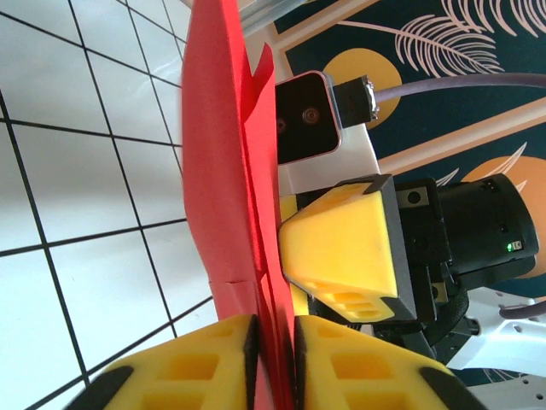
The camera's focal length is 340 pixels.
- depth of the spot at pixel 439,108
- 674 millimetres.
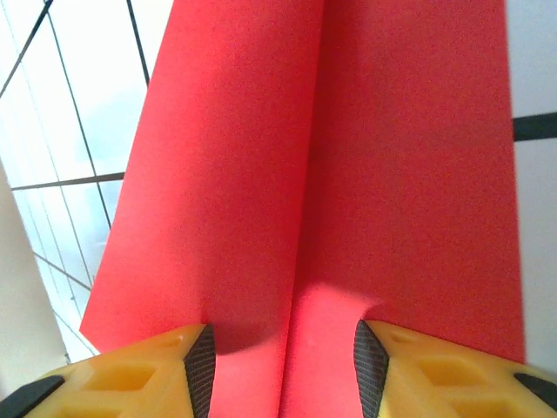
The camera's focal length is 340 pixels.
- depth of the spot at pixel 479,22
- 56 millimetres.
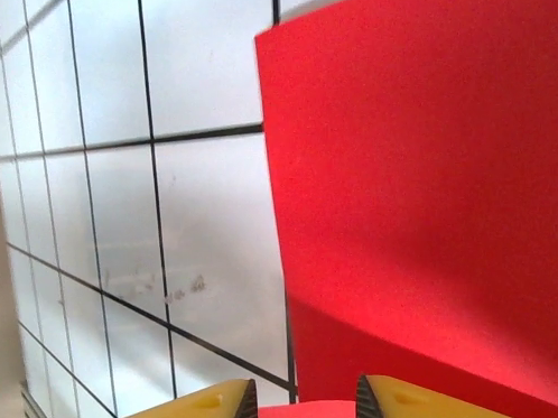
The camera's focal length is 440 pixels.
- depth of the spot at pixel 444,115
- 111 millimetres.
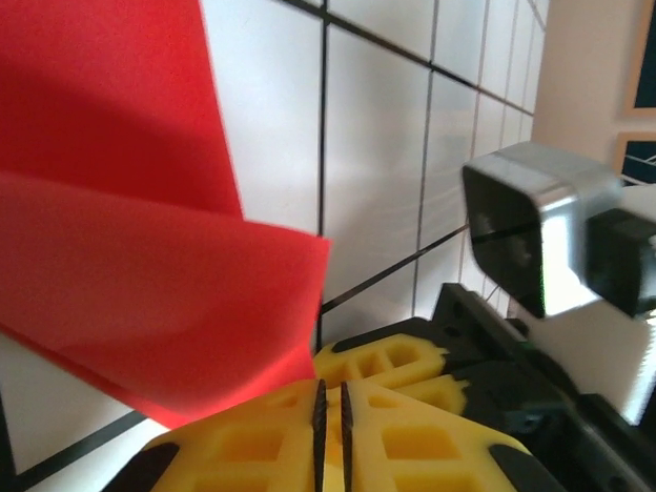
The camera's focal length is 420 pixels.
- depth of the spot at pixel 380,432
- 68 millimetres.
